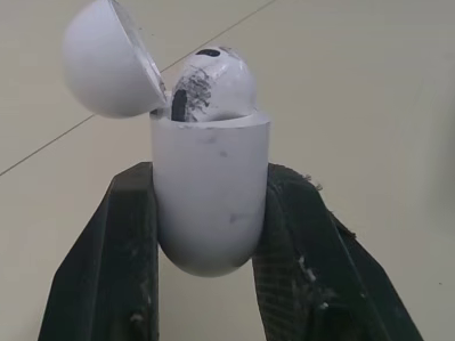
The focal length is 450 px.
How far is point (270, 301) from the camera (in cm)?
7.4
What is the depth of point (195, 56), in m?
0.075
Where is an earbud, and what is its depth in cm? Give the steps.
Pixel: (214, 90)
Edge pixels: (176, 84), (254, 84)
Size in the image = 254 - 176 = 78 px
Physical size ≈ 1.3 cm
Depth = focal length * physical size / size in the image = 450 * 1.3 / 78 = 7.5 cm
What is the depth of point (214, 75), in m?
0.072
